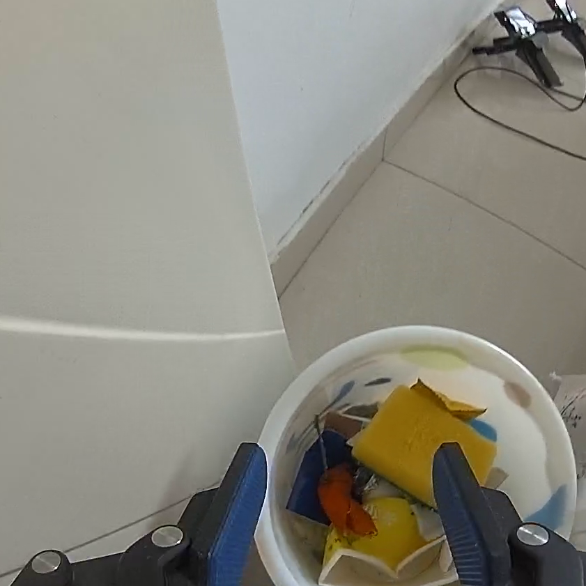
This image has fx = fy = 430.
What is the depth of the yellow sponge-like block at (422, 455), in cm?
28.2
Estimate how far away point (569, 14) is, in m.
0.769
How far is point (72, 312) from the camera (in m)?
0.098
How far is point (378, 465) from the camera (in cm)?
26.1
